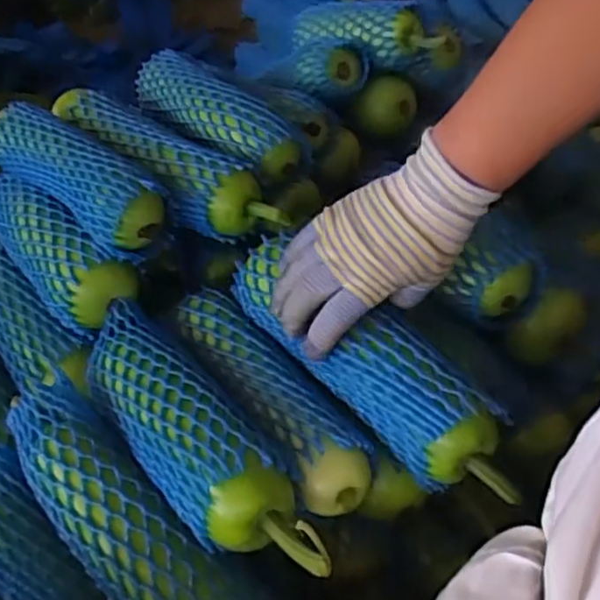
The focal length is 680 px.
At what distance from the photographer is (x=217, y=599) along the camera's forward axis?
406 millimetres

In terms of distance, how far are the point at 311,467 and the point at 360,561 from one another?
0.134 metres

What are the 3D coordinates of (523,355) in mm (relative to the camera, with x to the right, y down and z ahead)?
(185, 46, 575)

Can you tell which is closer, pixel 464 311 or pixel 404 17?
pixel 464 311

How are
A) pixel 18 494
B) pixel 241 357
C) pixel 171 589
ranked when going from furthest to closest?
1. pixel 241 357
2. pixel 18 494
3. pixel 171 589

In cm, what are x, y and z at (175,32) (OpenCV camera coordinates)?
(-28.8, -61.6, 158.0)

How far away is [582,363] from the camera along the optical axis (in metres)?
0.587

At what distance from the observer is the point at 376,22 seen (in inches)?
27.78

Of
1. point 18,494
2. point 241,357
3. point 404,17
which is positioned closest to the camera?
point 18,494

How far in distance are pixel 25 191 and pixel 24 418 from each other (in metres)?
0.238

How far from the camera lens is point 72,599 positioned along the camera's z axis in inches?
16.99

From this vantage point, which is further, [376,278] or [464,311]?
[464,311]

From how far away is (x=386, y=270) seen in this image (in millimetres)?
457

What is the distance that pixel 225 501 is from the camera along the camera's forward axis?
1.287ft

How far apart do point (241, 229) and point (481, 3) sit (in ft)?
2.247

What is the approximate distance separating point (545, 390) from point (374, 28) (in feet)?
1.288

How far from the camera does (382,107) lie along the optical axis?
2.420 ft

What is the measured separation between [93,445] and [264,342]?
151 mm

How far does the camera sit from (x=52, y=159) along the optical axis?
1.860ft

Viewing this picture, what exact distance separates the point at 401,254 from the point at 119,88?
3.670 ft

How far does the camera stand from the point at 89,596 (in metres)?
0.433

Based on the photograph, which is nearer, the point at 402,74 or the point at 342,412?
the point at 342,412

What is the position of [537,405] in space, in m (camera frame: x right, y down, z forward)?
(0.204, 0.091, 0.597)
